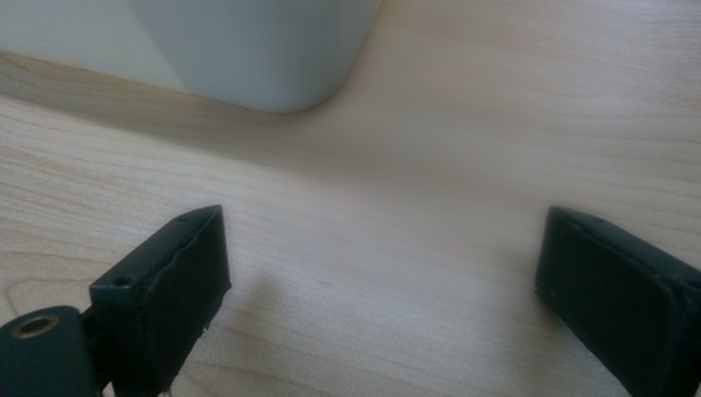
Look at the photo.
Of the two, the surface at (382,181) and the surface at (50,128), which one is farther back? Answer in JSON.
{"value": "surface at (50,128)"}
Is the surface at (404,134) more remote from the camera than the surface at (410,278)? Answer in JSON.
{"value": true}
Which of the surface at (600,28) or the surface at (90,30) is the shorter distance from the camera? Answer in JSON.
{"value": "surface at (90,30)"}
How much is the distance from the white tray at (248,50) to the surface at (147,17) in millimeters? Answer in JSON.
{"value_mm": 33}
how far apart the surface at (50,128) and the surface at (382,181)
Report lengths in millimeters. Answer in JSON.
{"value_mm": 138}
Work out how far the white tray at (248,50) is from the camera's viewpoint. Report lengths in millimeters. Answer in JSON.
{"value_mm": 109}
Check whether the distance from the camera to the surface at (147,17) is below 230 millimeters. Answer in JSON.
{"value": true}
